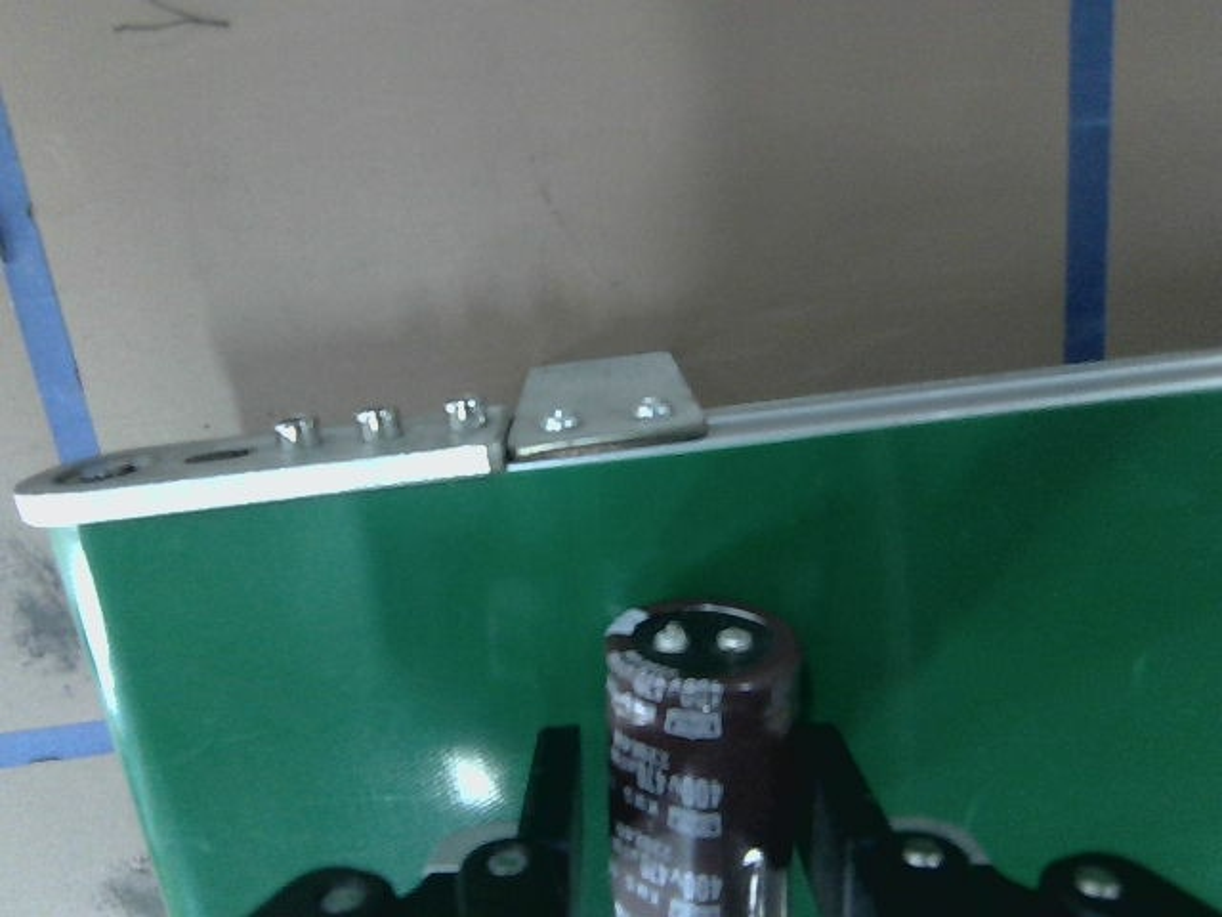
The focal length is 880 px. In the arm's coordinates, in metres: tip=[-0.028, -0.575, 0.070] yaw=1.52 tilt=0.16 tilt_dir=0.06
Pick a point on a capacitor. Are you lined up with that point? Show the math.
Capacitor: pixel (701, 747)
Where the gripper would land: (684, 778)
Error right in the image: about 0.000 m
Error up in the image: about 0.022 m
Image right, in the arm's axes = (cos(yaw), sin(yaw)) = (cos(1.52), sin(1.52)) = (0.051, 0.999)
Image up, in the arm's axes = (-sin(yaw), cos(yaw)) = (-0.999, 0.051)
Move = error right * image right + error up * image up = 0.000 * (0.051, 0.999) + 0.022 * (-0.999, 0.051) = (-0.022, 0.001) m
Goal = tip + move = (-0.028, -0.575) + (-0.022, 0.001) = (-0.050, -0.574) m
Length of the move = sqrt((-0.022)^2 + 0.001^2) = 0.022 m
Lined up (within 0.02 m)? 0.022 >= 0.02, so no
